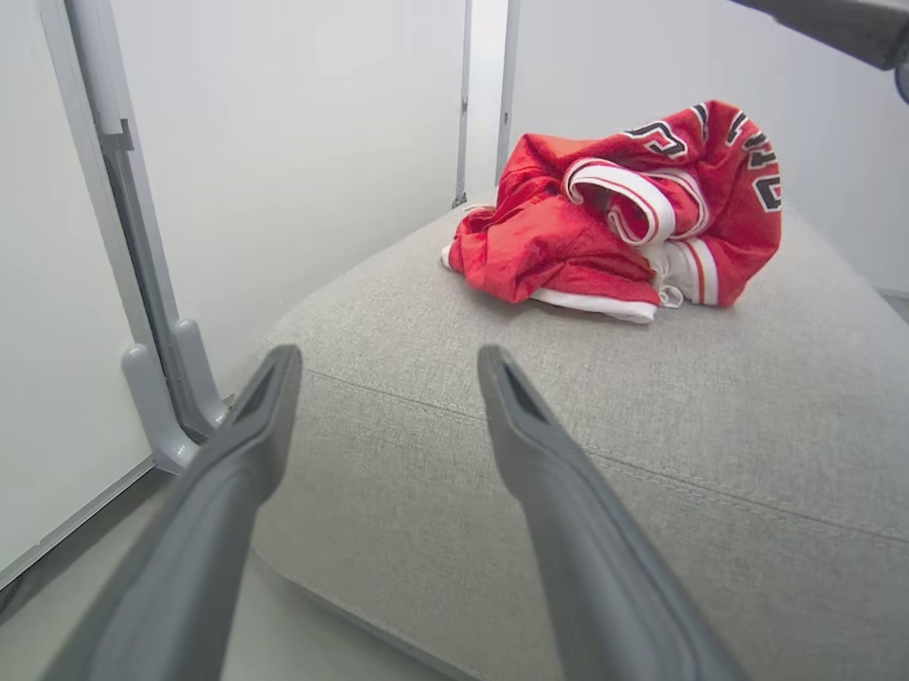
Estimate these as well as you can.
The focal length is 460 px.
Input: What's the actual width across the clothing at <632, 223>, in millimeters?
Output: The estimated width of the clothing at <632, 223> is 139 millimeters.
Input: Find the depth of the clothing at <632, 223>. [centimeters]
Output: Seen from the camera, the clothing at <632, 223> lies at a depth of 32.4 centimeters.
